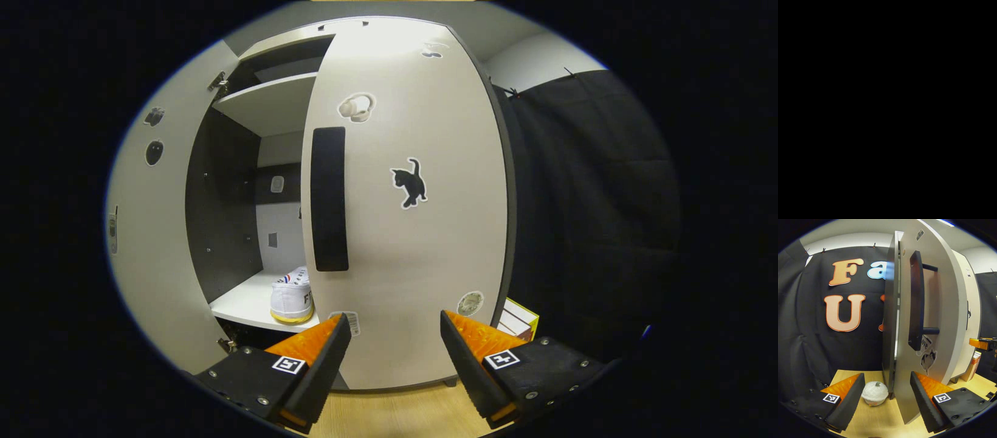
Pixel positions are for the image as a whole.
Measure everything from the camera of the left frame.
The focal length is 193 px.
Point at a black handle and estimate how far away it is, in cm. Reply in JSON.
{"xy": [328, 198], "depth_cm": 14.9}
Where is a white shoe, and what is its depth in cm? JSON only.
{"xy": [292, 298], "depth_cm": 22.3}
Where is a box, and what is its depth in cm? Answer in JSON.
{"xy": [517, 316], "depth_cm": 28.9}
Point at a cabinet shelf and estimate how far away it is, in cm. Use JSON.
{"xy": [243, 304], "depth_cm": 25.9}
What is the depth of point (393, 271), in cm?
20.1
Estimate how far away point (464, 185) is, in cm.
20.7
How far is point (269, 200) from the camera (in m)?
0.499
